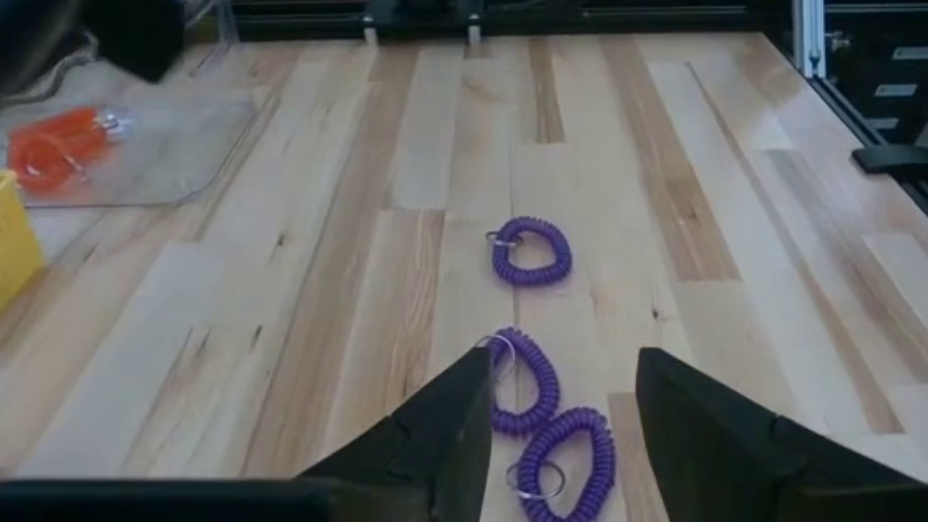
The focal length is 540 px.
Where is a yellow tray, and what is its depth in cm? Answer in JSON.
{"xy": [12, 248], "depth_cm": 29.9}
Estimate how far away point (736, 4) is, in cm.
57.3
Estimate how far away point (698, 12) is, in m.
0.564
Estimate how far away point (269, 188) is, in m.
0.379
